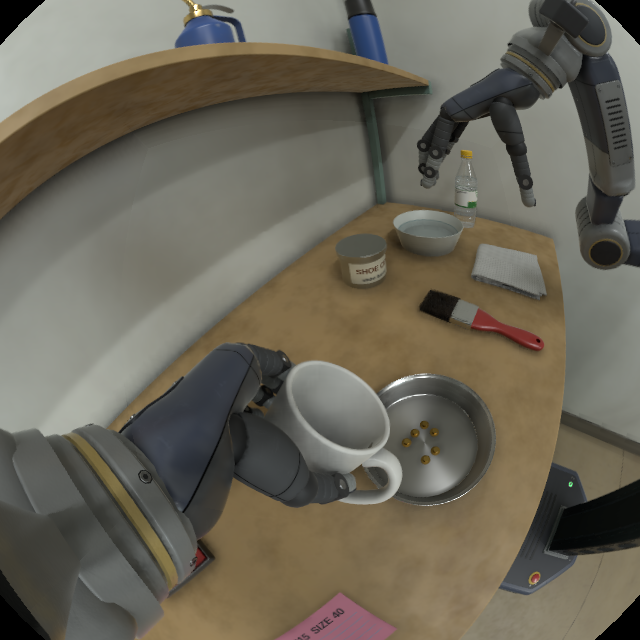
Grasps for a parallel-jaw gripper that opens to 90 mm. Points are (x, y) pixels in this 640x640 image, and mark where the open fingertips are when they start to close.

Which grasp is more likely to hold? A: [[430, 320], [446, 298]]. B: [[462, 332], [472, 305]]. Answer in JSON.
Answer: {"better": "B", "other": "off_balance"}

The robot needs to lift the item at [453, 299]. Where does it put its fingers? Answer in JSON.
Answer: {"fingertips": [[465, 337], [475, 302]]}

